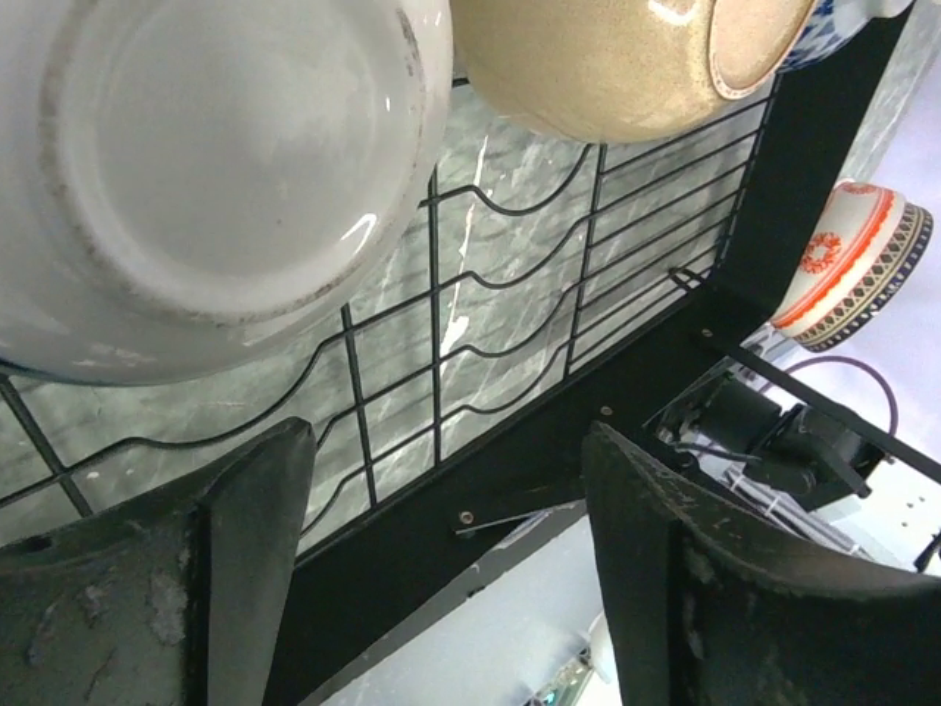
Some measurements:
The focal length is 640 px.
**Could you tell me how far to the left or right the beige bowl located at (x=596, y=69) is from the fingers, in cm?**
Right by 3.5 cm

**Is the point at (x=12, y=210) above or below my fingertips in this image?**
Above

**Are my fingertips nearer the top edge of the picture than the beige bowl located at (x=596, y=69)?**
No

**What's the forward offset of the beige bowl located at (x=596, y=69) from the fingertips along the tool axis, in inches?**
2.6 in

